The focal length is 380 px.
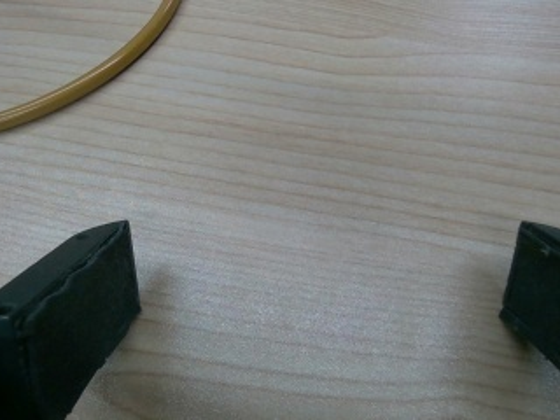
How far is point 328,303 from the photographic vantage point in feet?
0.410

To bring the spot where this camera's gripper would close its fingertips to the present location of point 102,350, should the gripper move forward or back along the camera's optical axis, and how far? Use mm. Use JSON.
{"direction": "back", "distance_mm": 33}

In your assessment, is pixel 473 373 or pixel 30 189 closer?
pixel 473 373

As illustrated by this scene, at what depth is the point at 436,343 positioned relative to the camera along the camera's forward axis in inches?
4.66

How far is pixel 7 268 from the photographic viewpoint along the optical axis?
0.436ft

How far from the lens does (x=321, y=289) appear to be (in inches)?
4.99

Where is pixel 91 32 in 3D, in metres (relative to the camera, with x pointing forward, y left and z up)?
(0.176, 0.087, 0.082)

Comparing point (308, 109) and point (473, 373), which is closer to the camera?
point (473, 373)

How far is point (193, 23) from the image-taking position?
0.585 ft

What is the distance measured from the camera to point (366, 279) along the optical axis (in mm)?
128

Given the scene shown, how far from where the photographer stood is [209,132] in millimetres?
153

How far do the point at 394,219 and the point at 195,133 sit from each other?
8.4 cm

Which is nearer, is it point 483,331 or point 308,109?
point 483,331

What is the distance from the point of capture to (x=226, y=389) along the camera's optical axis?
4.57 inches

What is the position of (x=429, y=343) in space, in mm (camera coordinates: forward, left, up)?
(118, -47, -42)

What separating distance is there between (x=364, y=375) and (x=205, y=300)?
0.183ft

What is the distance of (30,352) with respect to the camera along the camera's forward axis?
59 millimetres

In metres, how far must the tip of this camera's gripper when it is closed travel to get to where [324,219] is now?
0.025

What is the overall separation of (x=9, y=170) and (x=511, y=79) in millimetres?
209

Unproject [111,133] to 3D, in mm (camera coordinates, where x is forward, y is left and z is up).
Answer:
(154, 68, 31)

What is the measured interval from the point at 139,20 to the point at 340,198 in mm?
129

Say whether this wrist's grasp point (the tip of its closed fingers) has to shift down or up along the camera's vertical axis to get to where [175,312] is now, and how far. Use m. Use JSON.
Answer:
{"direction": "down", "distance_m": 0.027}

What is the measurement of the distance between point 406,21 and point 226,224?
128mm

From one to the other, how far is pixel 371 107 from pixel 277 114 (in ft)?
0.128

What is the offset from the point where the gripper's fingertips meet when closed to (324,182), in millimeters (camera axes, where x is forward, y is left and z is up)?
(30, -6, 17)
